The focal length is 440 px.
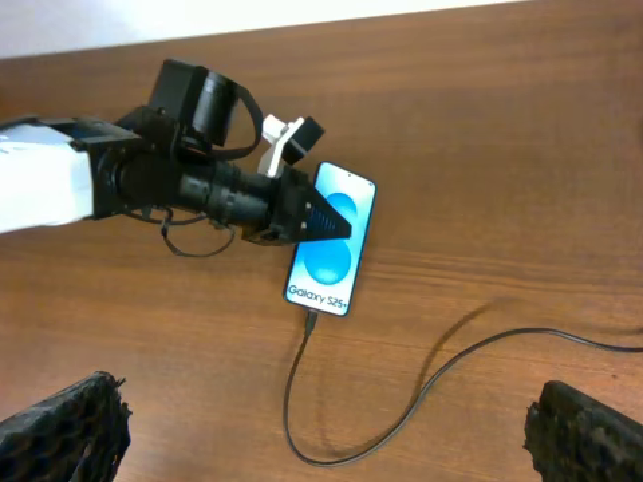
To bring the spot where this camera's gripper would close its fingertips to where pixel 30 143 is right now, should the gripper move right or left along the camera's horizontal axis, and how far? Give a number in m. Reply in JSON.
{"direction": "left", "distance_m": 0.179}

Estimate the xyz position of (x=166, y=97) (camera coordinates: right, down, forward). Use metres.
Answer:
(-0.127, -0.119, 0.359)

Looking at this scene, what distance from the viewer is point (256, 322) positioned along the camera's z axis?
496 mm

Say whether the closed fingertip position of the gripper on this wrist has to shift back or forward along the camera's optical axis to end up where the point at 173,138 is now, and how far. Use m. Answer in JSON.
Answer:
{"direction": "forward", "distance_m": 0.249}

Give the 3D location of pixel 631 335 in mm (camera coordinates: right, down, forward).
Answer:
(285, 87, 390)

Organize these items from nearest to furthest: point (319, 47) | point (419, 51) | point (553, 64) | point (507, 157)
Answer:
point (507, 157), point (553, 64), point (419, 51), point (319, 47)

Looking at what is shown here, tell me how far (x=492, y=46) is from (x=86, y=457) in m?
0.64

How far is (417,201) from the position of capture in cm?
50.6

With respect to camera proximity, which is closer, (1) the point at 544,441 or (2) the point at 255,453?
(1) the point at 544,441

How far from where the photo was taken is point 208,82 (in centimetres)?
36.0

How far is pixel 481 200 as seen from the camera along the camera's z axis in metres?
0.48

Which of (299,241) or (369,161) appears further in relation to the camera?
(369,161)

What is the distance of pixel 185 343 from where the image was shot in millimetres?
509

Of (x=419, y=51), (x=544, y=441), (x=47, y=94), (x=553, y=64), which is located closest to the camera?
(x=544, y=441)

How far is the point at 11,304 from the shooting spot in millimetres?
605

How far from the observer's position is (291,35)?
687mm

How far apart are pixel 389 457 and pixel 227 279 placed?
0.879 ft

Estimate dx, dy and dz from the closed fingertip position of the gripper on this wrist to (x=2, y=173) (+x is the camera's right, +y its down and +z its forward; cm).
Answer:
(-18.9, -7.4, 16.1)

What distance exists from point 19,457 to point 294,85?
630 millimetres

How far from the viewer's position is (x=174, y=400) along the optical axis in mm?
482

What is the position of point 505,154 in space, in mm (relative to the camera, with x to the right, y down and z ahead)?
(215, -101, 500)

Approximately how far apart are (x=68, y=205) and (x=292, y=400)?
0.925 feet

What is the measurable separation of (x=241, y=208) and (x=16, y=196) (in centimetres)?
17.1

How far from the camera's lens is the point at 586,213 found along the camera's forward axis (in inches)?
17.60

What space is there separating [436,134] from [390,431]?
0.35 metres

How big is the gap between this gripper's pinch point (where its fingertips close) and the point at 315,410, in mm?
370

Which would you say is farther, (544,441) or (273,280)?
(273,280)
